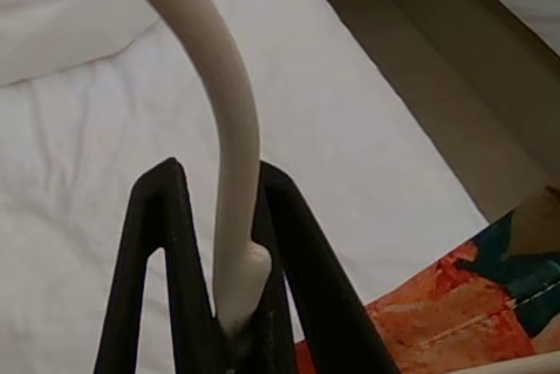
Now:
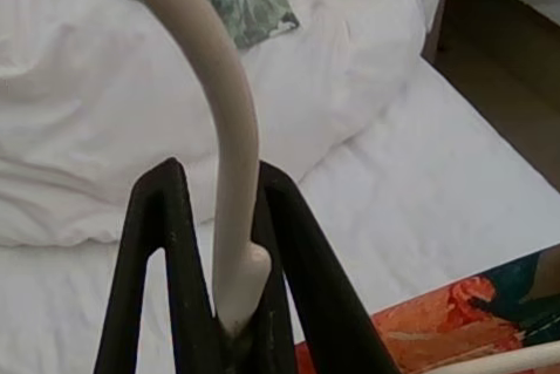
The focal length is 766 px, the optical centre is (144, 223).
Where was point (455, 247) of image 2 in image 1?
[278, 132]
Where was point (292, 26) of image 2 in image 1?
out of view
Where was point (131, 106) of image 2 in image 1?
out of view
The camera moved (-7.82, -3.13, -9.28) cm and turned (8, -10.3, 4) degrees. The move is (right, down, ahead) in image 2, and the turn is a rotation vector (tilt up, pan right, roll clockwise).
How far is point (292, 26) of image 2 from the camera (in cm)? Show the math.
In image 1: out of view, so can't triangulate
Estimated depth ≈ 103.5 cm
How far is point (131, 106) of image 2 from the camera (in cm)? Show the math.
In image 1: out of view, so can't triangulate
Estimated depth ≈ 97.9 cm
